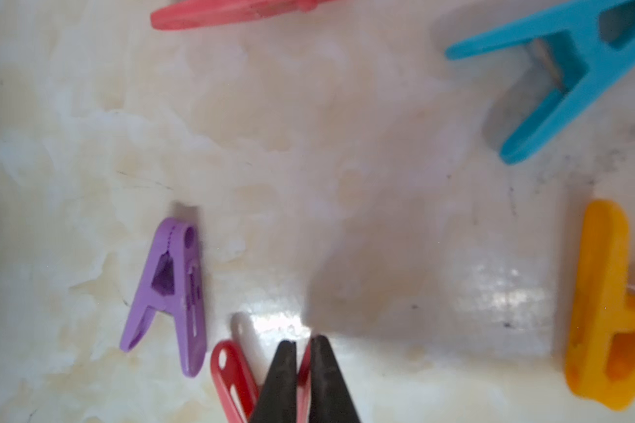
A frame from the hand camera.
Would the blue clothespin near (596, 34) take up less of the picture if it were relocated to the purple clothespin near (170, 283)'s position?
yes
If a robot correctly reported which side of the purple clothespin near (170, 283) the blue clothespin near (596, 34) is on, what did it report, right or left?
right
To get farther from the blue clothespin near (596, 34), which way should the gripper slide sideways in the camera's view, left or right?
left
